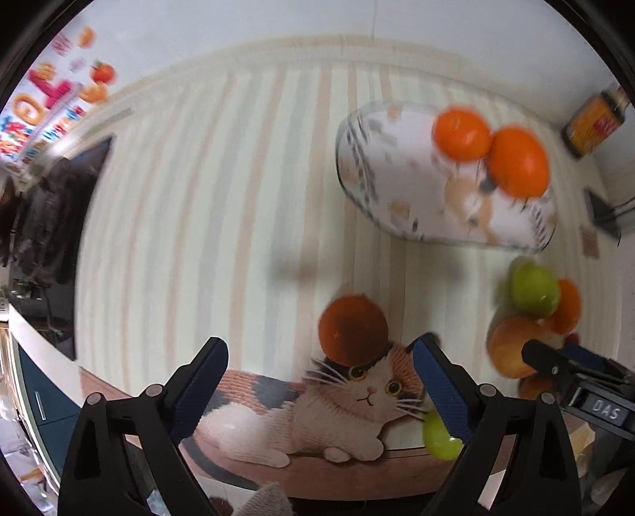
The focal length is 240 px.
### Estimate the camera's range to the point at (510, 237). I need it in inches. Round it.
~8 in

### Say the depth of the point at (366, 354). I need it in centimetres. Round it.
~16 cm

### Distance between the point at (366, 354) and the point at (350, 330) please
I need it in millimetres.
~22 mm

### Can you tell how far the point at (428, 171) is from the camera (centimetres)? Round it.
~22 cm

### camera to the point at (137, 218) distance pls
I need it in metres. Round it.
~0.24 m

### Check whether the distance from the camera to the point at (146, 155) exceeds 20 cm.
yes

